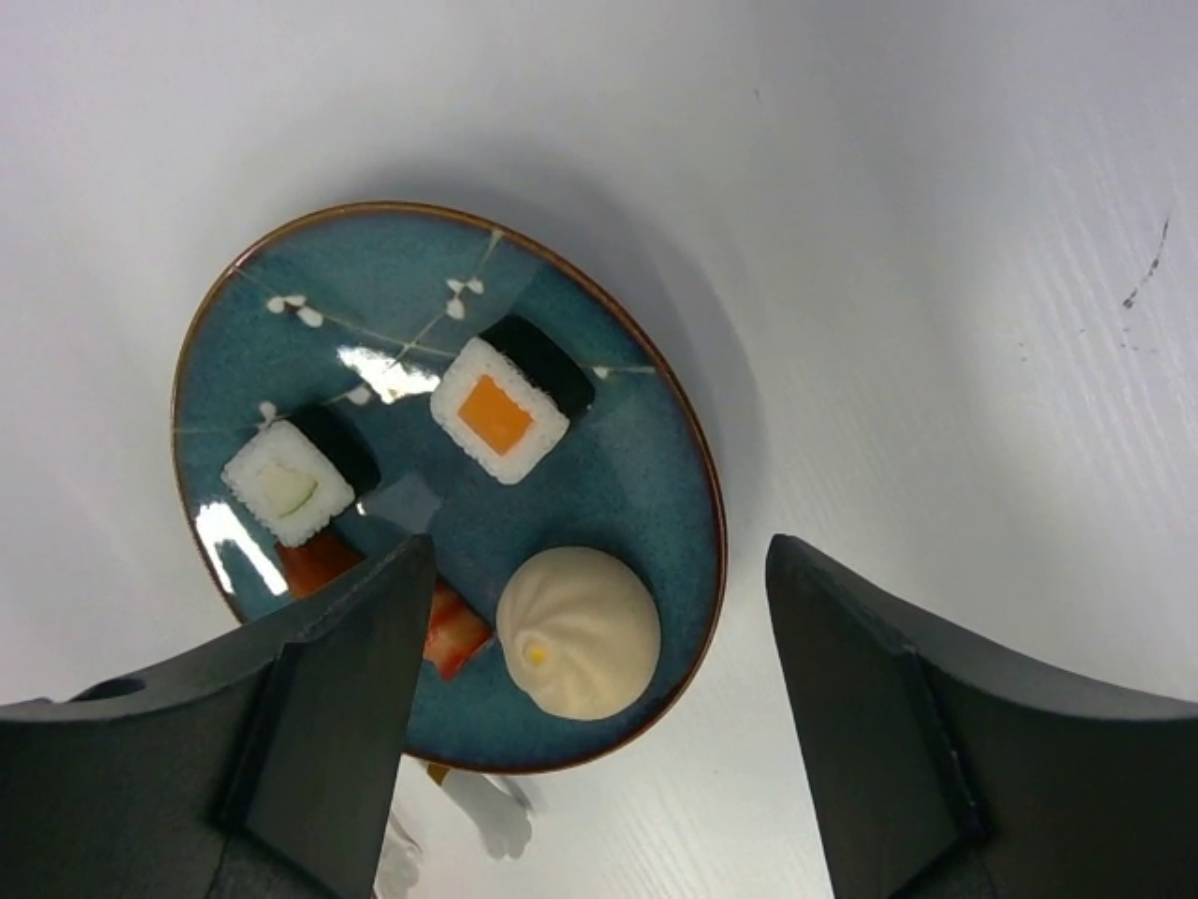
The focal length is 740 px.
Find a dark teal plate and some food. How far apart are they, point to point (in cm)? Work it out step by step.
Dark teal plate: at (401, 281), depth ≈ 23.9 cm
Food: at (575, 622), depth ≈ 23.0 cm
Offset across the image ≈ 12.3 cm
Depth offset = 23.9 - 23.0 = 0.9 cm
Total distance = √(offset across the image² + depth offset²) = √(12.3² + 0.9²) = 12.3 cm
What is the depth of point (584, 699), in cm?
23.6
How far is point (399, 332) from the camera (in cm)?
25.3
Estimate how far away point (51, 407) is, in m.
0.334
